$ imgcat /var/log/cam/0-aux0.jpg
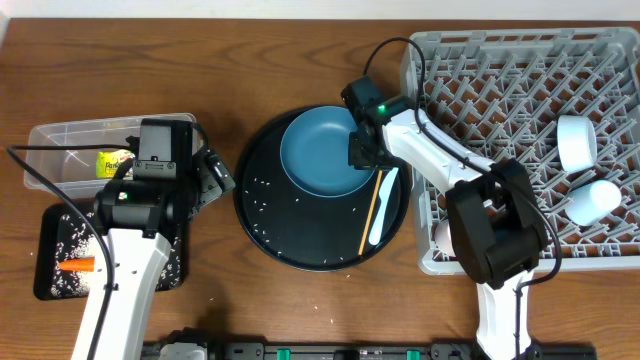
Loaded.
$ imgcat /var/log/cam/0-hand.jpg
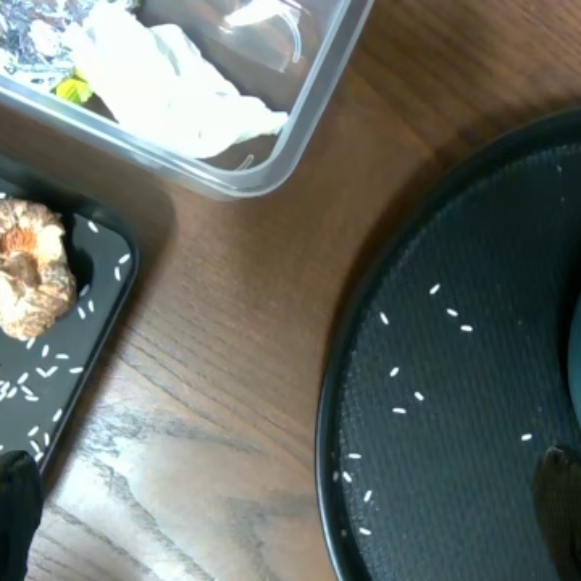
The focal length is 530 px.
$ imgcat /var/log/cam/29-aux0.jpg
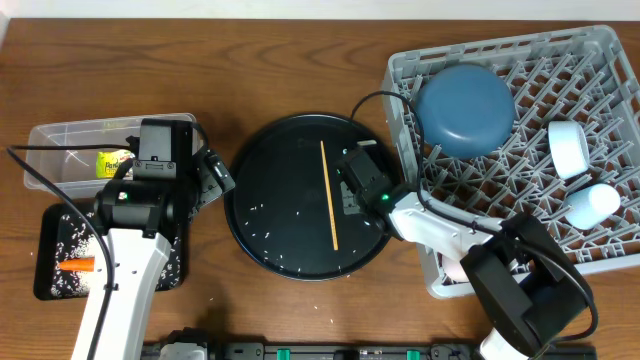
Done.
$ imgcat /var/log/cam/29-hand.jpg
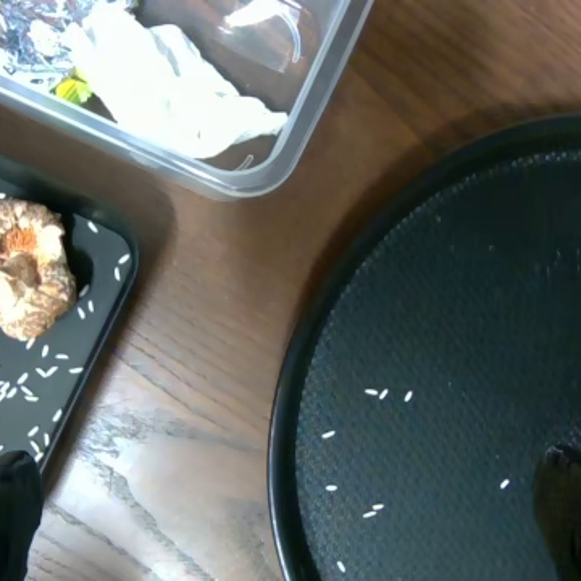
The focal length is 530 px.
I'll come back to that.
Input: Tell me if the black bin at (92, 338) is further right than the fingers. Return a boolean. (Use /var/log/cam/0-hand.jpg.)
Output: false
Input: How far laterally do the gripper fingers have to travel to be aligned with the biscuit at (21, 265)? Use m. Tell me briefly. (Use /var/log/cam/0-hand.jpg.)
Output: 0.123 metres left to line up with the biscuit at (21, 265).
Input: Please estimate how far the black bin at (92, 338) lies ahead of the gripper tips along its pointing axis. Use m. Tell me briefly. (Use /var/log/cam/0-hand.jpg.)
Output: Approx. 0.154 metres.
